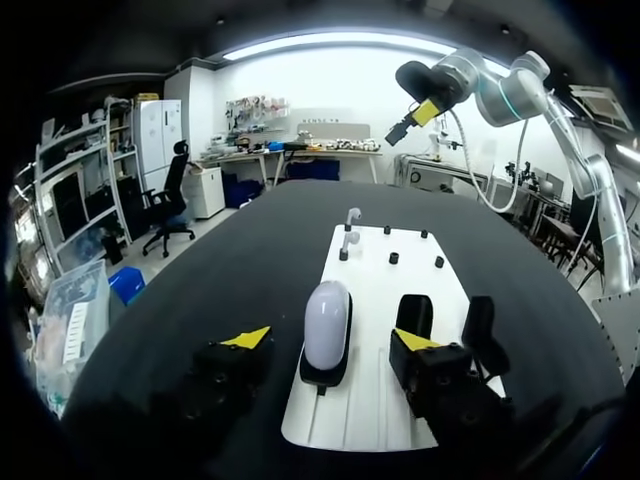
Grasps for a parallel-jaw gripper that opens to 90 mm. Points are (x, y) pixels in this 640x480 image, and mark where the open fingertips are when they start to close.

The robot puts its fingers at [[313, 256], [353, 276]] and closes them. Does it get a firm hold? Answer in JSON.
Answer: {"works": false, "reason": "misses"}

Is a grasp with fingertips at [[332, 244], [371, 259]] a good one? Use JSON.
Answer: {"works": true}

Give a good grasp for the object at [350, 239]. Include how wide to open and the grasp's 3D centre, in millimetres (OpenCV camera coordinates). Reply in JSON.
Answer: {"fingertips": [[327, 261], [369, 245]], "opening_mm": 65, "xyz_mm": [18, 2, 248]}

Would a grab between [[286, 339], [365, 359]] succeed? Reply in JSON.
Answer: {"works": true}

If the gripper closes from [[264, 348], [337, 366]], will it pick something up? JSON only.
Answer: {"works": false, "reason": "slips"}

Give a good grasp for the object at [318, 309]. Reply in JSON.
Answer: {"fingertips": [[292, 333], [363, 341]]}

